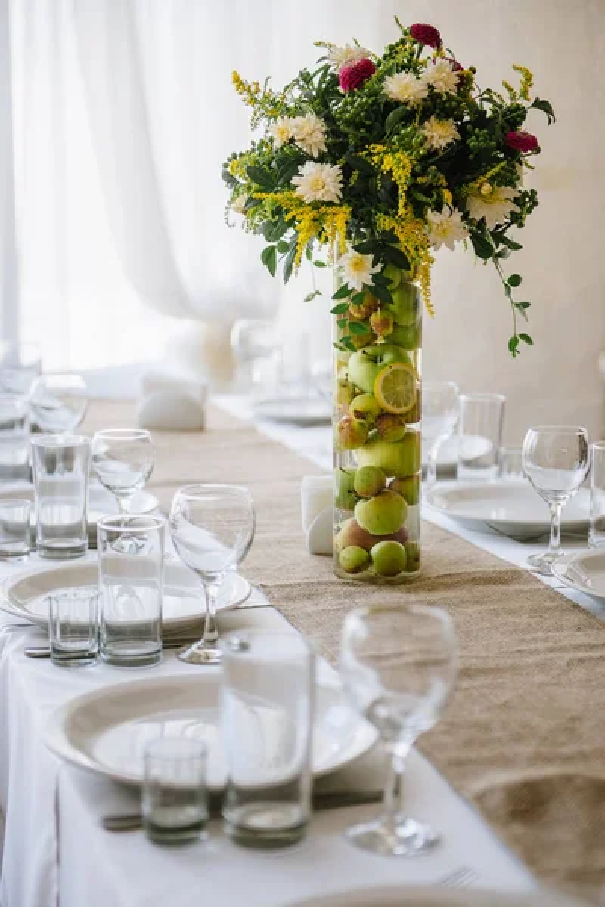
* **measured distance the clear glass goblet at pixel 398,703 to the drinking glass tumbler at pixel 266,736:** 0.10 meters
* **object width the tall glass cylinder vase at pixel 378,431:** 0.09 meters
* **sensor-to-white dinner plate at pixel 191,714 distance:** 1.53 meters
